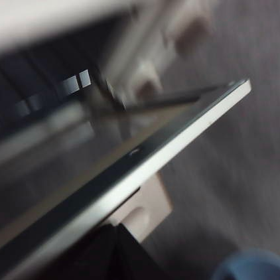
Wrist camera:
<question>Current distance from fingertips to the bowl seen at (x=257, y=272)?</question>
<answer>approx. 23.3cm</answer>
